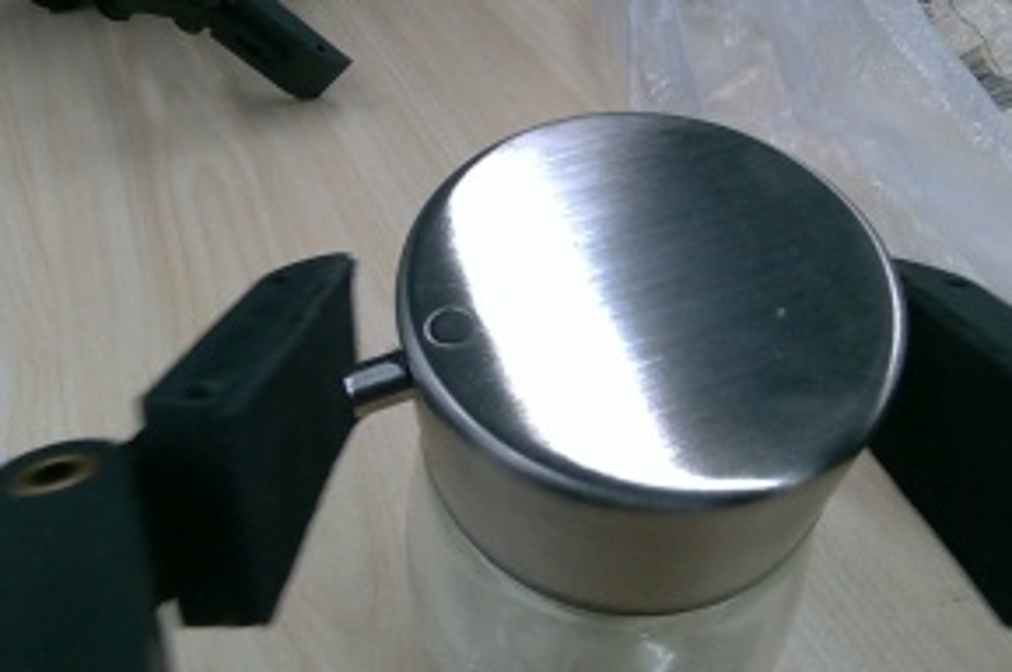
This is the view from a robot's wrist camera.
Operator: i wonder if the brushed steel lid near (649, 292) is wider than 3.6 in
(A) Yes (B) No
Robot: (B) No
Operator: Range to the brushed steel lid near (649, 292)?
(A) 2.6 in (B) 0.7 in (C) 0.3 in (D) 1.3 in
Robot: (A) 2.6 in
